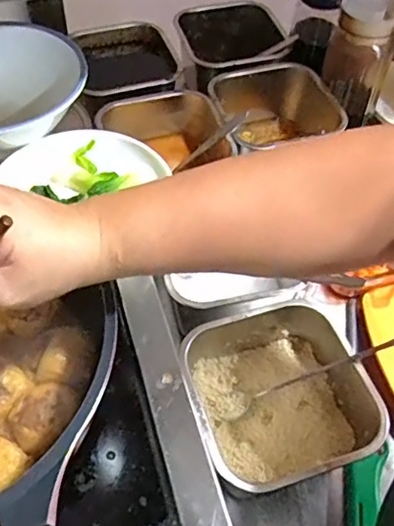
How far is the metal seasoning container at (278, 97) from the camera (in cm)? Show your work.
Opposite edges: (208, 86), (347, 124)
True size ≈ 20.1 cm
Size in pixels = √((347 − 208)² + (124 − 86)²) = 144 px
Focal length ≈ 540 px
Distance from the camera = focal length × true size ÷ size in pixels = 540 × 20.1 ÷ 144 = 75.4 cm
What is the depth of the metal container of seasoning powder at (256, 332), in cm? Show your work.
Opposite edges: (203, 443), (372, 382)
True size ≈ 17.0 cm
Size in pixels = √((372 − 203)² + (443 − 382)²) = 180 px
Distance from the camera = focal length × true size ÷ size in pixels = 540 × 17.0 ÷ 180 = 51.0 cm
